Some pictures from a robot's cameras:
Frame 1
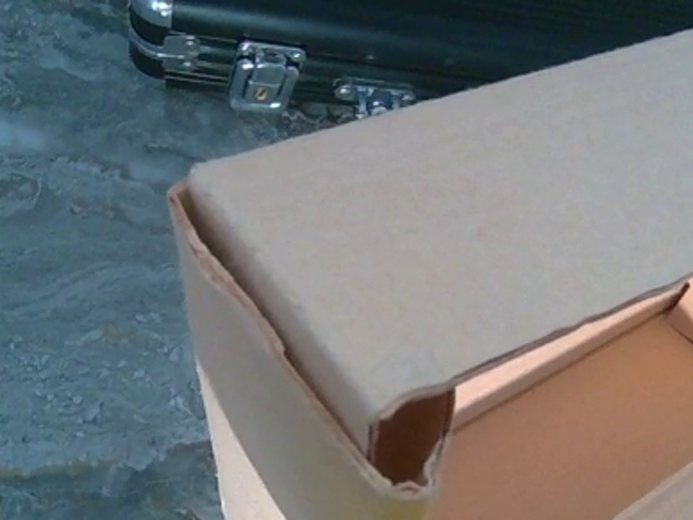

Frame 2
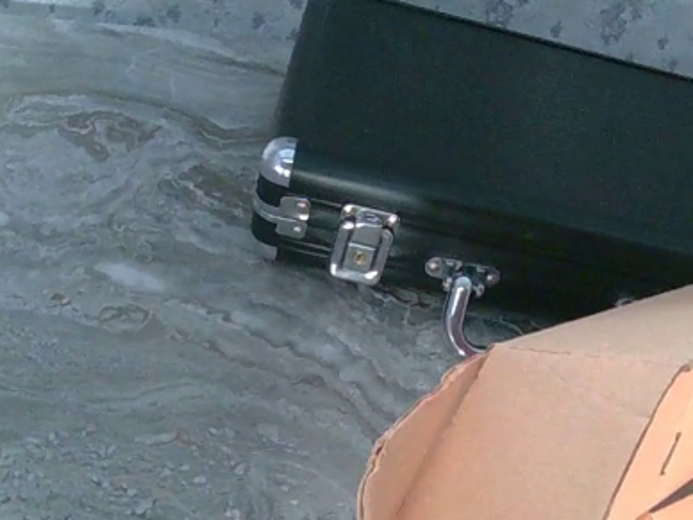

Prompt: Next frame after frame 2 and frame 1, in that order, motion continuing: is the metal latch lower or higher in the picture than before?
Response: higher

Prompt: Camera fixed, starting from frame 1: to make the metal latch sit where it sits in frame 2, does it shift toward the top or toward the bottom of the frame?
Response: toward the bottom

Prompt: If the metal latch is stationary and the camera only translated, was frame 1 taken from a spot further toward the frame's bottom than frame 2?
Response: yes

